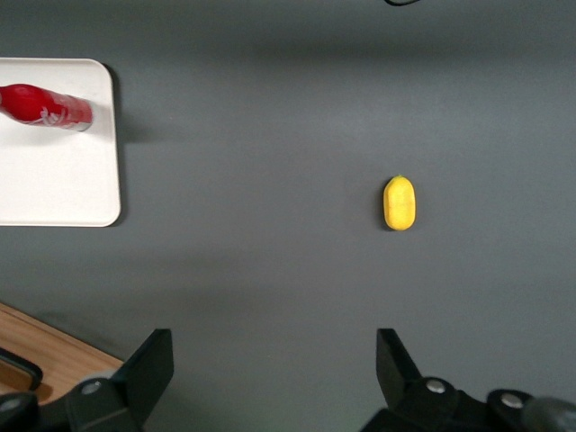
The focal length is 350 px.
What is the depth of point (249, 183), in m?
0.573
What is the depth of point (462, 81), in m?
0.548
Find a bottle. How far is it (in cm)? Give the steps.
Location: (32, 105)
Edges: (42, 125), (49, 91)
Apparent span = √((49 - 42)² + (125 - 91)²) = 35 px
Real span ≈ 4.7 cm
Distance = focal length · real span / apparent span = 350 · 4.7 / 35 = 47.0 cm
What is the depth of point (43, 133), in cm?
55.9
